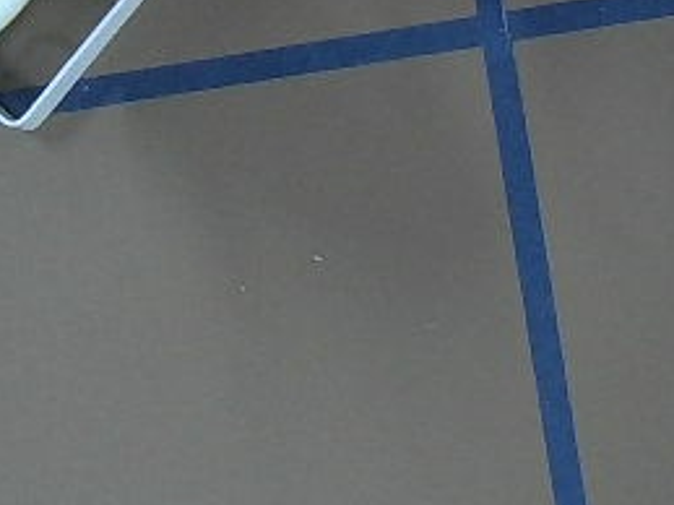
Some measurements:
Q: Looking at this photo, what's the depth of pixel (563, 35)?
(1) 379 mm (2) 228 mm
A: 1
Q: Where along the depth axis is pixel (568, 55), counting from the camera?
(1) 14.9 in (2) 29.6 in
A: 1
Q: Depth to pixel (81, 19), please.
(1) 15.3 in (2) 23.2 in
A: 1
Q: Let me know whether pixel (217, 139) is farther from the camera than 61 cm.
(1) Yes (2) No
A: 2
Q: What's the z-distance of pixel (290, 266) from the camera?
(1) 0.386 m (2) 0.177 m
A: 1
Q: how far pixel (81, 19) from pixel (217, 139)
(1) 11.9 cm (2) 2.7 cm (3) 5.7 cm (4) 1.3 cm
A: 3
